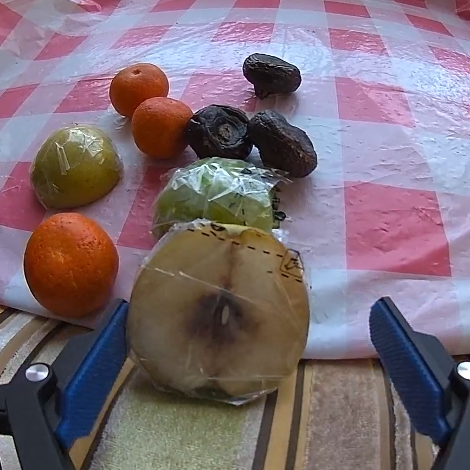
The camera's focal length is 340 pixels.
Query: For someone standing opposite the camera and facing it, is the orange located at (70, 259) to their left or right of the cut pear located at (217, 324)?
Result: Right
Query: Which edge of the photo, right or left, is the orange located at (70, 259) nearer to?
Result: Left
